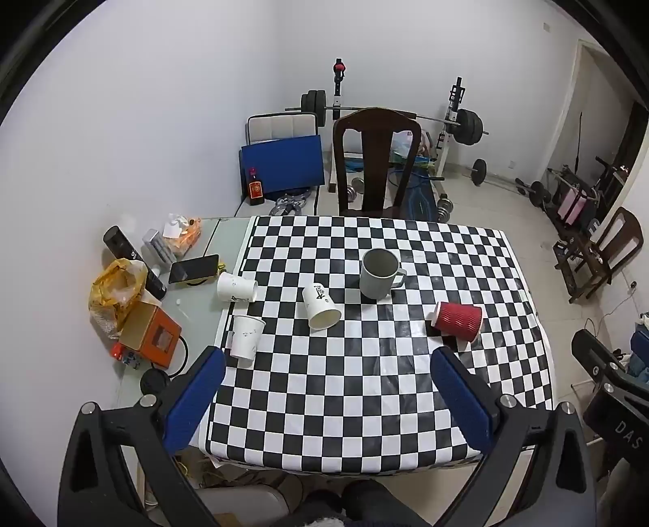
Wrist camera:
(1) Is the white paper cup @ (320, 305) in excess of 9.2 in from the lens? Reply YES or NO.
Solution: YES
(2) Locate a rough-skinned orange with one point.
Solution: This image doesn't seem to have a rough-skinned orange in it.
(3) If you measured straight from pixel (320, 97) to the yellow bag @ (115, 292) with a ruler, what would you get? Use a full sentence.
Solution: The estimated distance from the yellow bag @ (115, 292) to pixel (320, 97) is 74.7 in.
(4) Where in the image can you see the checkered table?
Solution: (365, 384)
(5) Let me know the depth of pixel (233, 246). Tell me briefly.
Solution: Judging by eye, pixel (233, 246) is 28.5 in from the camera.
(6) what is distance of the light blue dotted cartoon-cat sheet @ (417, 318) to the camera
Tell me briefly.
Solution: I don't see a light blue dotted cartoon-cat sheet.
